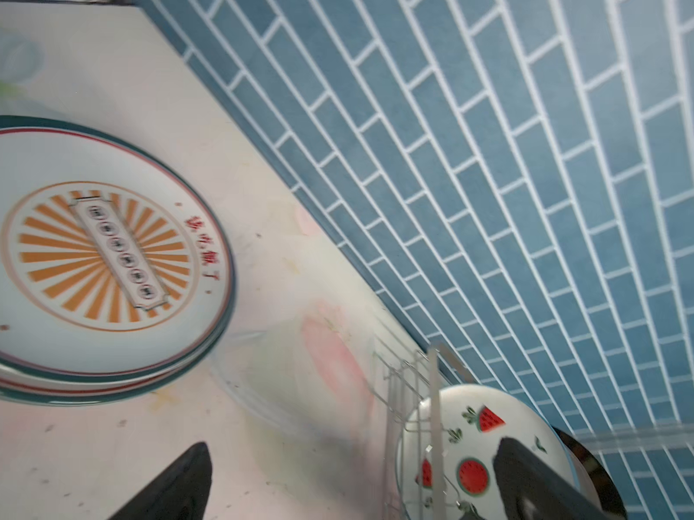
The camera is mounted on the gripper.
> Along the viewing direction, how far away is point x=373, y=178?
Somewhere near 47.0 cm.
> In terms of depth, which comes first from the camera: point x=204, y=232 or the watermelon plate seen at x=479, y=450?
Closer: point x=204, y=232
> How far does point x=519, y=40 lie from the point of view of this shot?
Its depth is about 34.7 cm.
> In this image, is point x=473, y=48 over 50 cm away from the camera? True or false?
False.
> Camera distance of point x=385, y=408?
Point x=385, y=408 sits about 43.9 cm away.
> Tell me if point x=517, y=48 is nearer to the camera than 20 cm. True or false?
False.
